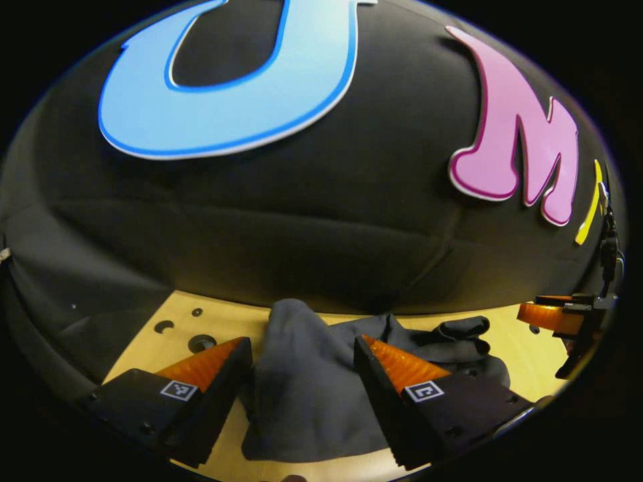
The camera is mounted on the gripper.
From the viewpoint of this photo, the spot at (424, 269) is 28.0 cm away.
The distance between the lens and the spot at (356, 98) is 14.9 cm.
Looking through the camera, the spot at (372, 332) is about 35.6 cm away.
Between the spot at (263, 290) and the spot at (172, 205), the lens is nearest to the spot at (172, 205).
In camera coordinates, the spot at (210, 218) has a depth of 22.6 cm.
